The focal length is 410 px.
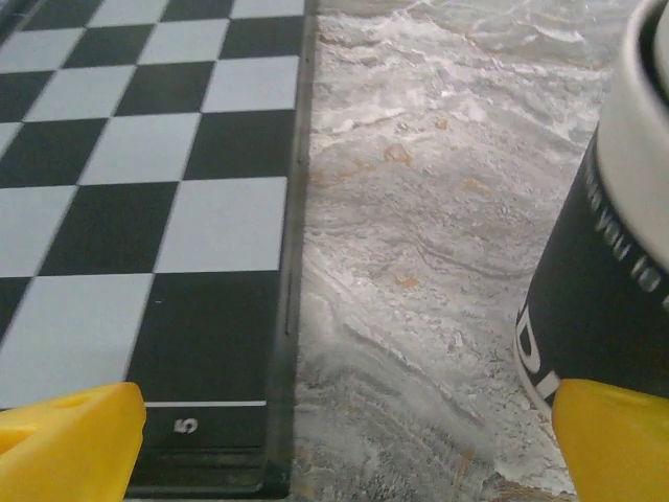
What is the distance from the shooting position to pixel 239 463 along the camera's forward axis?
3.86 inches

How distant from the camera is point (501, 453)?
0.131 meters

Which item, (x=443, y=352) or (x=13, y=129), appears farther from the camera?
(x=13, y=129)

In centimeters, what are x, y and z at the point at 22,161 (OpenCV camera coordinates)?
(-12.8, -3.6, 16.3)

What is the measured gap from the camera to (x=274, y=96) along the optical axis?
0.177 meters

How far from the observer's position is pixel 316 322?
0.161 m

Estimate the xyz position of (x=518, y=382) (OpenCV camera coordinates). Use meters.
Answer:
(0.063, 0.046, 0.143)

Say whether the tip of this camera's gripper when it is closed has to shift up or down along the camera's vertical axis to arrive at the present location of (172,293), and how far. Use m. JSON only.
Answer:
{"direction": "up", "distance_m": 0.022}

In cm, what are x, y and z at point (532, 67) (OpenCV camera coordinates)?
(11.7, -11.2, 24.6)

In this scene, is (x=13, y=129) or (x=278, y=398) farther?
(x=13, y=129)

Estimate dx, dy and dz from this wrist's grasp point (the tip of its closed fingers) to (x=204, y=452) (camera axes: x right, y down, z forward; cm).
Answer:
(-3.5, 1.4, 0.7)

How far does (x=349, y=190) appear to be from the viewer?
0.199m

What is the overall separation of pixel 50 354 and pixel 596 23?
1.140ft

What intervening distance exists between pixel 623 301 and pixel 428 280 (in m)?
0.092

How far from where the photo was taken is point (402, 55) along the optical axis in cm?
26.1

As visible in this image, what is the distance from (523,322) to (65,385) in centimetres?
13.8

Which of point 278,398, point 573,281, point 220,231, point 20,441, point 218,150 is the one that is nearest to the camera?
point 20,441

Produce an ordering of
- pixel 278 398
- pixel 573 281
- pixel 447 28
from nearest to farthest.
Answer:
1. pixel 573 281
2. pixel 278 398
3. pixel 447 28

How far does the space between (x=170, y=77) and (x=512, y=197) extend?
0.553 feet

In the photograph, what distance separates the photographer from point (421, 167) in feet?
0.671

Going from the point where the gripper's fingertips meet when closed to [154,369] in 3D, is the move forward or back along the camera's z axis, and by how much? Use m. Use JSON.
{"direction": "forward", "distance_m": 0.019}

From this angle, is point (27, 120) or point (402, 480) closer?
point (402, 480)

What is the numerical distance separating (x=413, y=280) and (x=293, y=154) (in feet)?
0.229

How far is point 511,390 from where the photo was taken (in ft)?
0.465

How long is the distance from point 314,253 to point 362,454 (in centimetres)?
8.2

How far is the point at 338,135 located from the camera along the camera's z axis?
222 millimetres

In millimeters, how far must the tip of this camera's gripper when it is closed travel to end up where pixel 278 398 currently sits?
30
